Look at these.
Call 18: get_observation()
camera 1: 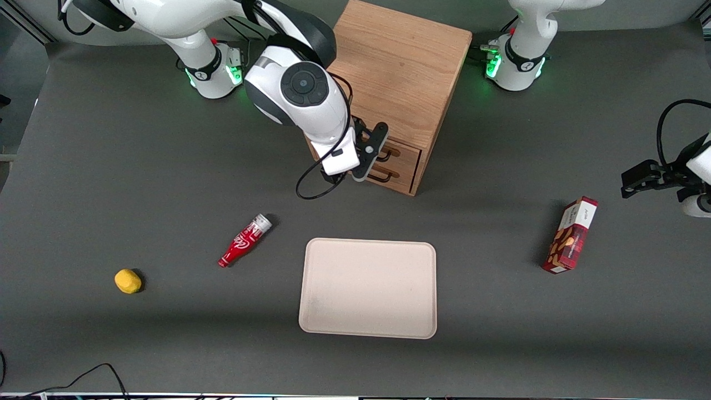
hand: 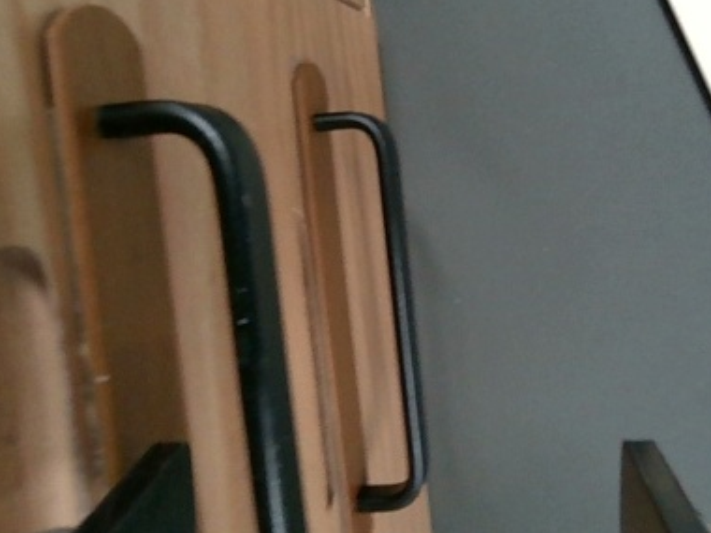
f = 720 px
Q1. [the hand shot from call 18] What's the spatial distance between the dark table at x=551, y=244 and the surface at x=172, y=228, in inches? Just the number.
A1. 11

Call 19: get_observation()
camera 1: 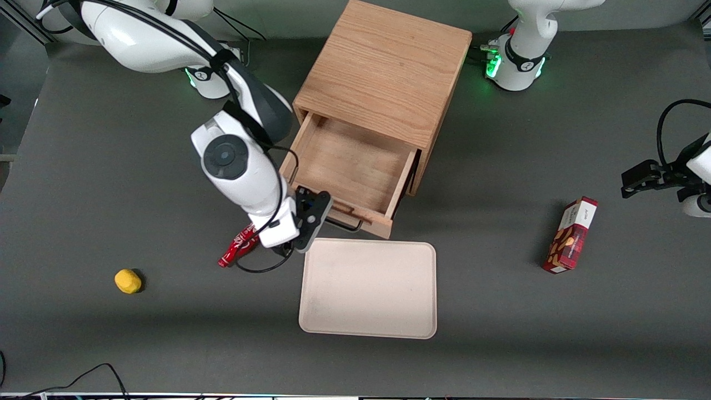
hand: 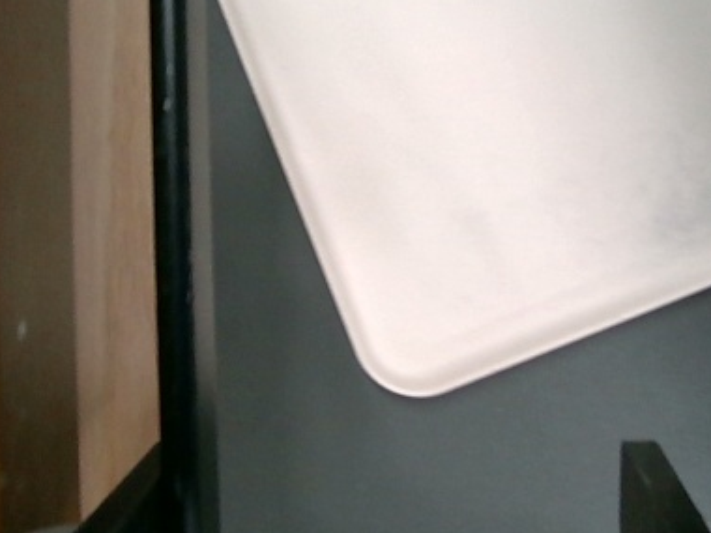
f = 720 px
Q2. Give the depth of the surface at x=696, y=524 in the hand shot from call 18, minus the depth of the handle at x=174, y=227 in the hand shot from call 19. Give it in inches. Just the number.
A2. -1

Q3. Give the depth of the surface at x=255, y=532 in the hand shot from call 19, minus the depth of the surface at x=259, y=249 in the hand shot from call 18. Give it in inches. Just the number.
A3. 11

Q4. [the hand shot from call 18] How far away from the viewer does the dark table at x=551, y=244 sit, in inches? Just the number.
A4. 16

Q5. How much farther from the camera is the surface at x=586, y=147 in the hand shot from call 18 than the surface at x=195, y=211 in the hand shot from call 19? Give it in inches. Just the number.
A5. 10

